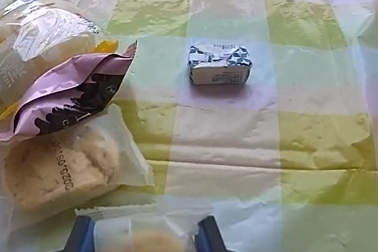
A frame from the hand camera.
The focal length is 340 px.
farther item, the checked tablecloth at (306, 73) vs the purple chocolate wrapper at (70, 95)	checked tablecloth
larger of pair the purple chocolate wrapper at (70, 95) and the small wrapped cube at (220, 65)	purple chocolate wrapper
